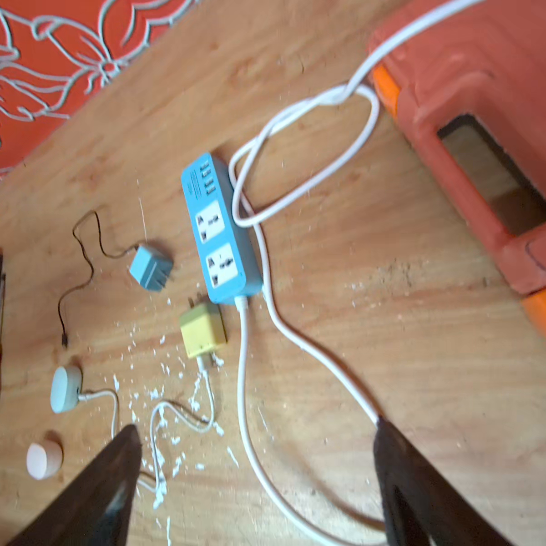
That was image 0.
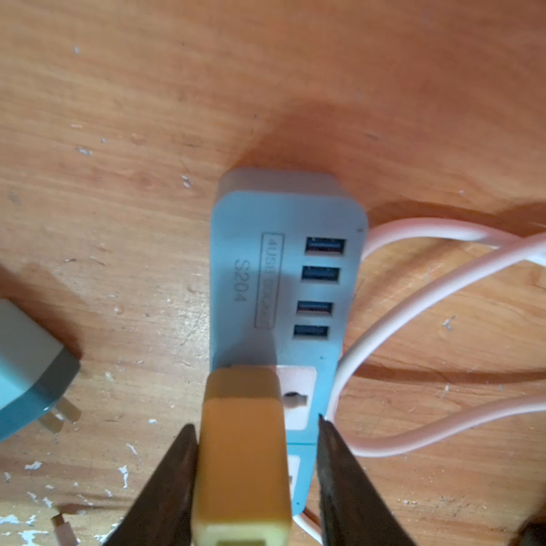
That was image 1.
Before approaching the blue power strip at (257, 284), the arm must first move 1 millimeter left and 40 millimeters up.
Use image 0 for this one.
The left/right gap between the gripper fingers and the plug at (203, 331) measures 63 millimeters left.
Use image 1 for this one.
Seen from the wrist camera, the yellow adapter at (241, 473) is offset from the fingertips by 5 millimeters left.
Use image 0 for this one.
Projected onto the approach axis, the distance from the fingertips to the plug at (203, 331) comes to 201 millimeters.
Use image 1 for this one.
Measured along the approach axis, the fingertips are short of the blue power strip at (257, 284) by 22 millimeters.
